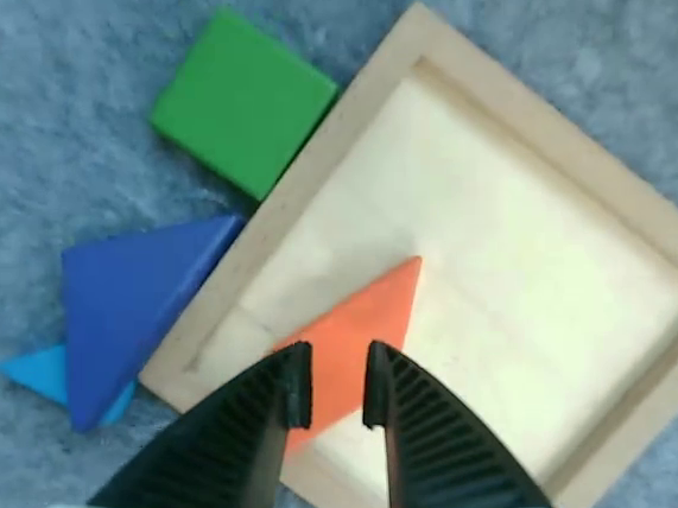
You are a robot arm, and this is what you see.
how far away is the green square near column 244, row 100 from the dark blue triangle near column 131, row 304
Measure in meters. Leave out the unit. -> 0.058
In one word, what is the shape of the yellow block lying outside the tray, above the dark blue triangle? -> Green
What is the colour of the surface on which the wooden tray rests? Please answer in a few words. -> Mottled greyish blue
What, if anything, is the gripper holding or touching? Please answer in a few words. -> The orange block
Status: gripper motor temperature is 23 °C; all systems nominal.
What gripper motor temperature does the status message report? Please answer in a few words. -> 23 °C
quick q: the small light blue triangle near column 36, row 370 under 0.27 metres from the cam? (Y/N) -> Y
